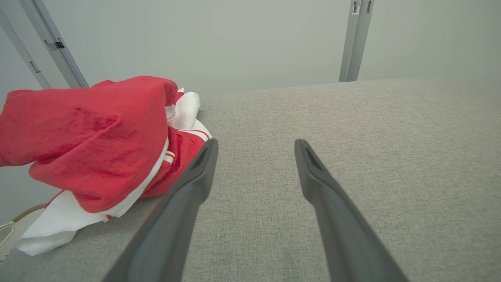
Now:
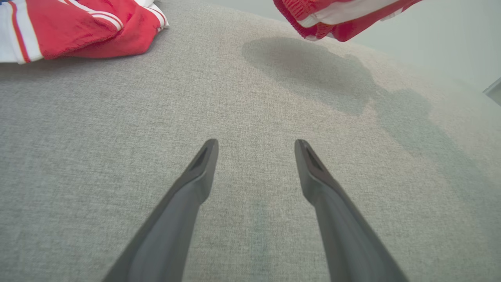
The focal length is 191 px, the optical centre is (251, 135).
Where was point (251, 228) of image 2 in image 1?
out of view
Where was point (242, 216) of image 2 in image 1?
out of view
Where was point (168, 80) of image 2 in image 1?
[221, 203]
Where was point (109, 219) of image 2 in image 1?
out of view
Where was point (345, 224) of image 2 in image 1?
on the gripper
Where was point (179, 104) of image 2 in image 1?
[235, 231]
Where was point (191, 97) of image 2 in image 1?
[243, 219]
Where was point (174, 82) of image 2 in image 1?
[226, 205]
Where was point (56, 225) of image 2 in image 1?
out of view
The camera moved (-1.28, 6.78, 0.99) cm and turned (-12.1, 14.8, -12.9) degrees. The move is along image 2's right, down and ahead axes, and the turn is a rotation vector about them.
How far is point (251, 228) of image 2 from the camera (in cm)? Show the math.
Match in image 1: out of view, so can't triangulate
Depth ≈ 12.9 cm
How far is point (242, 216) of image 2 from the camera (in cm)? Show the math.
Match in image 1: out of view, so can't triangulate
Depth ≈ 13.1 cm
